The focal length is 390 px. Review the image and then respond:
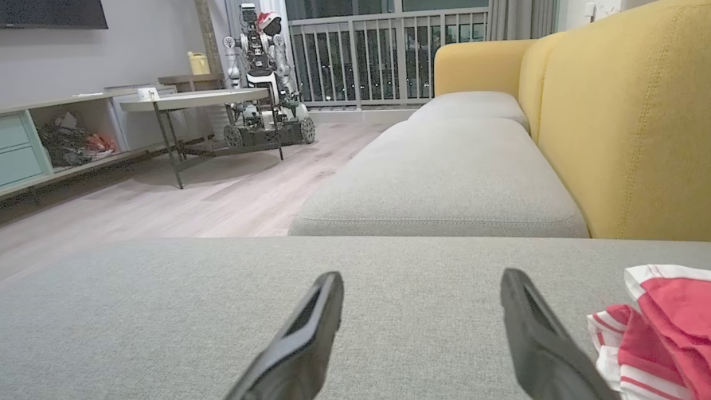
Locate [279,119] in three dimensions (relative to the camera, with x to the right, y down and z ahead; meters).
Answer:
(-0.530, -0.564, 2.948)

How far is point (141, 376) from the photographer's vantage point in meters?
0.315

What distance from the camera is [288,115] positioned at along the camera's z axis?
299.0cm

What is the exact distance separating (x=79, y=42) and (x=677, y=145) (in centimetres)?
306.6

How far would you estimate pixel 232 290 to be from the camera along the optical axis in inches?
16.37

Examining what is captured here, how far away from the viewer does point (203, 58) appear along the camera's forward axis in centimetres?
302.3

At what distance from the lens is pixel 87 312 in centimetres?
41.7

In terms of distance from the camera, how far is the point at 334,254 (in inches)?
18.40

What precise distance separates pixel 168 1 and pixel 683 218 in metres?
3.540

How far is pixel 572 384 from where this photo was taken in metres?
0.070

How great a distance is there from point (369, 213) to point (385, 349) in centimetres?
41.7

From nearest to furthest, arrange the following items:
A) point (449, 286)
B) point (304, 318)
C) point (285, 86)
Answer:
point (304, 318) → point (449, 286) → point (285, 86)

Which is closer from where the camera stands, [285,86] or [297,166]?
[297,166]

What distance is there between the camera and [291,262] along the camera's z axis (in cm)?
45.7

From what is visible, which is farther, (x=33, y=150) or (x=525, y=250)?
(x=33, y=150)

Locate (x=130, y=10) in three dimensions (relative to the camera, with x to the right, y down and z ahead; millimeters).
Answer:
(-1483, -1259, 2874)

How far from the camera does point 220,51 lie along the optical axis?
11.134 ft

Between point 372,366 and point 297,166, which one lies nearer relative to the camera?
point 372,366

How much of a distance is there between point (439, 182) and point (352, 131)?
2.631 metres

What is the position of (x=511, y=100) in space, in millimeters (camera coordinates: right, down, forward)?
(825, -525, 2019)

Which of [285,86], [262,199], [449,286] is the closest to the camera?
[449,286]

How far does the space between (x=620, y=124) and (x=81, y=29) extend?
115.99 inches

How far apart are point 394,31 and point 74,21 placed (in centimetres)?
230.5
